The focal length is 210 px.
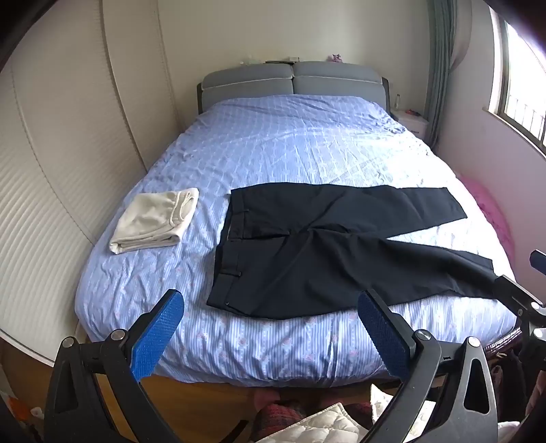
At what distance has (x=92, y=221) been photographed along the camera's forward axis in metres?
1.05

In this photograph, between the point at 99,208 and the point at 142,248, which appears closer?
the point at 142,248

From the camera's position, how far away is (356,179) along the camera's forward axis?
738mm

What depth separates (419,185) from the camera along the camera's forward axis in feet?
2.30

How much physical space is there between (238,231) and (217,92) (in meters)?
1.70

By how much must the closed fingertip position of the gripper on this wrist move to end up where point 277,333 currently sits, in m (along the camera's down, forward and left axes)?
(0.190, 0.284, -0.016)

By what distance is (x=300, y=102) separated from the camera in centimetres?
140.2

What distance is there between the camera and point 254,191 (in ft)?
2.27

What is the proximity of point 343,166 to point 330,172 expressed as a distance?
0.09 m

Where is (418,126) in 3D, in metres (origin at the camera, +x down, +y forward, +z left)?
(-1.109, 1.633, -1.592)

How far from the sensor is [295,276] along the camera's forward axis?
475mm

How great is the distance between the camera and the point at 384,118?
4.199ft

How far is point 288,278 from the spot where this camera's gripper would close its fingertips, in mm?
355

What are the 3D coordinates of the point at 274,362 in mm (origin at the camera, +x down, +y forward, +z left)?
(289, 389, -9)

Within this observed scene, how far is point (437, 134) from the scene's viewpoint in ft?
5.04

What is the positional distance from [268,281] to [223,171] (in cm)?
54.7

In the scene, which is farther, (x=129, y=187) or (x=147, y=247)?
(x=129, y=187)

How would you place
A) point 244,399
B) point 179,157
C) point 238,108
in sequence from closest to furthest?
point 244,399, point 179,157, point 238,108

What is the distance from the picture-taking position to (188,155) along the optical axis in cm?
101.5

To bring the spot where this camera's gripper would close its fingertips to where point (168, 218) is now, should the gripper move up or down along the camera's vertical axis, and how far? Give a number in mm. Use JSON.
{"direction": "up", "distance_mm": 69}

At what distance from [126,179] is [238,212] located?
1360mm

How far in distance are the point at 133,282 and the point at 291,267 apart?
1.517ft

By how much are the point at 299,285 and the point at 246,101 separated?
160.3cm

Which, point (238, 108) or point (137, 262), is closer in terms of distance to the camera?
point (137, 262)

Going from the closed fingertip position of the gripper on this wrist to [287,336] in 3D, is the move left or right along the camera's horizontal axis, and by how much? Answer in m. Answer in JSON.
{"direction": "right", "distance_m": 0.035}

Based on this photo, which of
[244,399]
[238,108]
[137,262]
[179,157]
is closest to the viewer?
[137,262]

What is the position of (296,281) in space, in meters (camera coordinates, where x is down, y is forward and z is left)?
(0.120, 0.467, -0.059)
